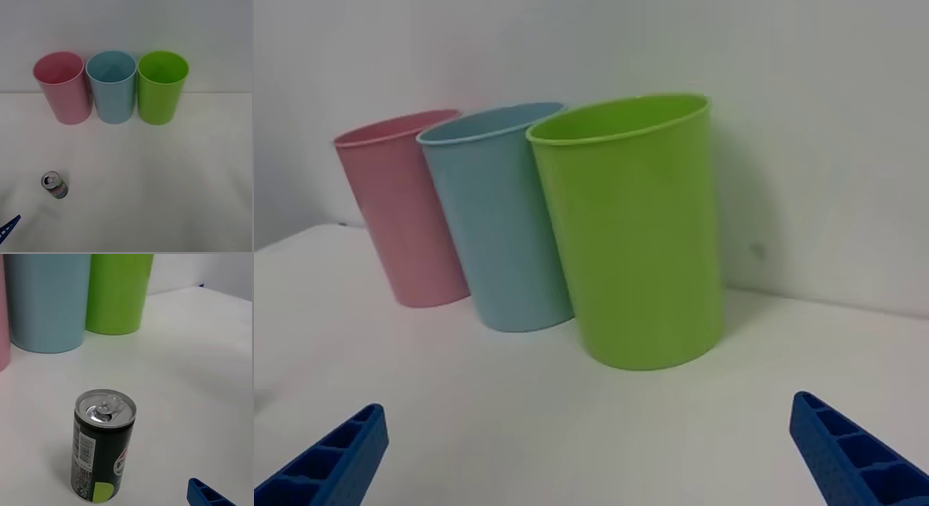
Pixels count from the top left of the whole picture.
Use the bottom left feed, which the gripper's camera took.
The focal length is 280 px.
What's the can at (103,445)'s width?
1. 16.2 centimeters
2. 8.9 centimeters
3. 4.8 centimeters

3

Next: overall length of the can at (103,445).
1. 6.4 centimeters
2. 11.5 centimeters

2

